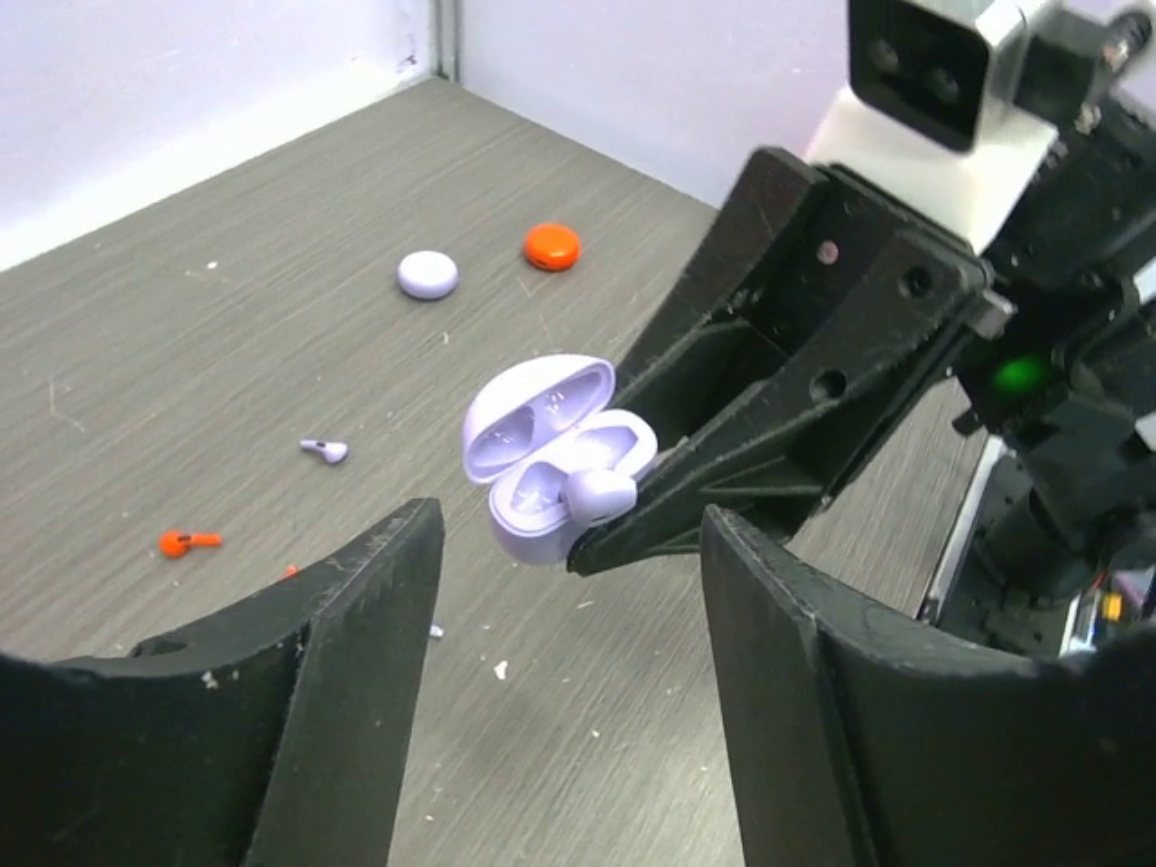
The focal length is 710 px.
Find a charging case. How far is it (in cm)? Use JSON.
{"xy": [539, 425], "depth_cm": 17.6}
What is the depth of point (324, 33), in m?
0.723
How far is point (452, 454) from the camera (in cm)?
49.2
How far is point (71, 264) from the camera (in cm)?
56.5
